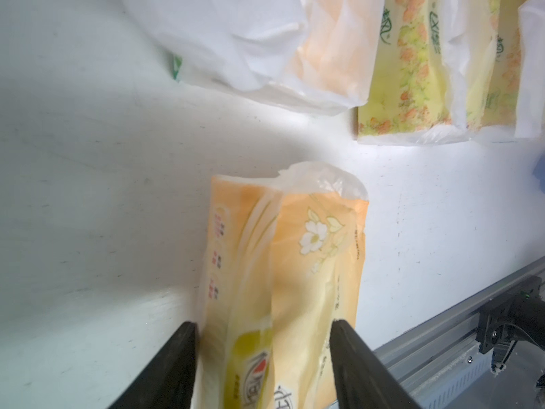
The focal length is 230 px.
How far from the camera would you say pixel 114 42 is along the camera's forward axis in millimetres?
100

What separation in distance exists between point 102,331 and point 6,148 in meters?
0.090

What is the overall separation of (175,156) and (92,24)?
60mm

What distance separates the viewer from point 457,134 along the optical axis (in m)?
0.154

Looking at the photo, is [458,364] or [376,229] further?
[458,364]

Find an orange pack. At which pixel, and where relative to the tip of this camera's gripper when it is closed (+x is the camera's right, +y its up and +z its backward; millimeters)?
(298, 247), offset (13, 33, 3)

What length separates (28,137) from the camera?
3.61 inches

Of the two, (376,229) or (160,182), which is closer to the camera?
(160,182)

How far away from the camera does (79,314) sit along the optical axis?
11.1 cm

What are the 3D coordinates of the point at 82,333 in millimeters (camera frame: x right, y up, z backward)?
(-96, -61, -113)

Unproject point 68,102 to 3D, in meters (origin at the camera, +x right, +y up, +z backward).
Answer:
(-0.088, 0.041, -0.096)

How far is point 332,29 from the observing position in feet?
0.336

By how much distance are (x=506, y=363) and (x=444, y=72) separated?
53.6 centimetres

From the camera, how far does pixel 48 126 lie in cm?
9.4

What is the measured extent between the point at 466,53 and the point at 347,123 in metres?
0.077

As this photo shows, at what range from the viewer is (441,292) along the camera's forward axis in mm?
277

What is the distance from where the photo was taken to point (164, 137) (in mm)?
115

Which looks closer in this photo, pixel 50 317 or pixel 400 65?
pixel 50 317
